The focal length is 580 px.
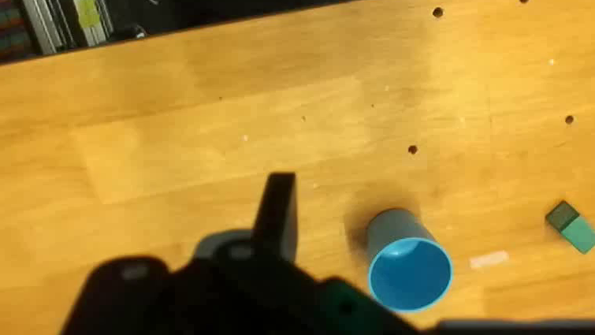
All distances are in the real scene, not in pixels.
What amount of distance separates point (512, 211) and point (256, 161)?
0.270 metres

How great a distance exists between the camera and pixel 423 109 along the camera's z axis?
21.90 inches

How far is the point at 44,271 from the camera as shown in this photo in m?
0.614

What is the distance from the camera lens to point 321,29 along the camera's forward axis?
53.4cm

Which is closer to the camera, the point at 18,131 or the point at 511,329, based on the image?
the point at 511,329

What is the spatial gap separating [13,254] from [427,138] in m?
0.427

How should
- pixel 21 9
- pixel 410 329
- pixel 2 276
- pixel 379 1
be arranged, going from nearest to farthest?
pixel 410 329
pixel 379 1
pixel 2 276
pixel 21 9

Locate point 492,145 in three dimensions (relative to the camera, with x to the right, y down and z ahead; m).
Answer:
(0.197, -0.022, 0.568)

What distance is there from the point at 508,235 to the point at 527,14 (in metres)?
0.229

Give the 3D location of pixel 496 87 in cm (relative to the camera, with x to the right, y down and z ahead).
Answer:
(19.6, -7.8, 55.0)

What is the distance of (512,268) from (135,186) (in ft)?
1.321

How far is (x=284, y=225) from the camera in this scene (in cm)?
12.9

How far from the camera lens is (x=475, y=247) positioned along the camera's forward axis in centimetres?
60.7

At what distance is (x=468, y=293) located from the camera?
62.5cm

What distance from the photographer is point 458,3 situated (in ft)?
1.725

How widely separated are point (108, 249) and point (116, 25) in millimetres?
744

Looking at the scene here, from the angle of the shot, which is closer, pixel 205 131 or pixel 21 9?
pixel 205 131

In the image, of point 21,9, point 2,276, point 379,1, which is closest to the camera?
point 379,1

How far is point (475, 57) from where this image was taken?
1.776ft

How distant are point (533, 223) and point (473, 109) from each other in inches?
5.67

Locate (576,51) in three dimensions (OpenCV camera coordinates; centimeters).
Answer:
(27.2, -11.3, 53.8)

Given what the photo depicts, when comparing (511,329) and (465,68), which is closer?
(511,329)

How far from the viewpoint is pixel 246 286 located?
106 millimetres
